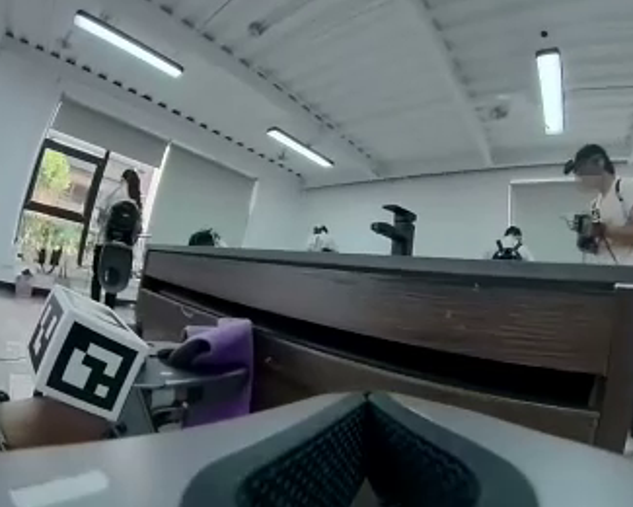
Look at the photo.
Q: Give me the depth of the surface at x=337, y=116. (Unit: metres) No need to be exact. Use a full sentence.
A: The distance from the camera to the surface at x=337, y=116 is 3.60 metres.
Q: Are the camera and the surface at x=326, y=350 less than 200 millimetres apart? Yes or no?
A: no
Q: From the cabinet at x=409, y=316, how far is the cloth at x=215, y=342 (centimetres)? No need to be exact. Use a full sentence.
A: As the crow flies, the cabinet at x=409, y=316 to the cloth at x=215, y=342 is 18 centimetres.
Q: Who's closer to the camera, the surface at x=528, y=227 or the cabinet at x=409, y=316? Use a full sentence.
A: In this photo, of the surface at x=528, y=227 and the cabinet at x=409, y=316, the one closer to the camera is the cabinet at x=409, y=316.
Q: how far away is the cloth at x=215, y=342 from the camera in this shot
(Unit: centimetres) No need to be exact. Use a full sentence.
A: From where the picture was taken, the cloth at x=215, y=342 is about 28 centimetres away.
